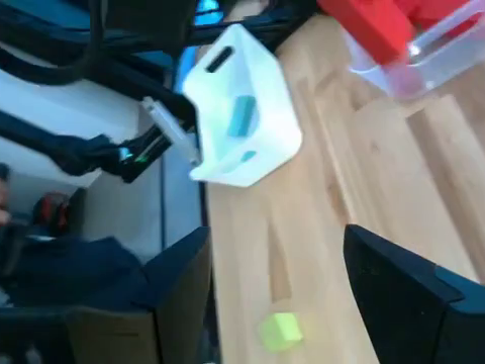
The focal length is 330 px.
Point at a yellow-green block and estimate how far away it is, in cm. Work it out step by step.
Location: (280, 332)
Endpoints: (262, 337), (298, 325)
Apparent span = sqrt((298 - 262)^2 + (337 - 325)^2) = 38 px
Physical span ≈ 4.1 cm
Depth = focal length * physical span / apparent span = 330 * 4.1 / 38 = 35.6 cm
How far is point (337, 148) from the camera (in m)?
0.373
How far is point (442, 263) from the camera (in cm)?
26.9
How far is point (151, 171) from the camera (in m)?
2.629
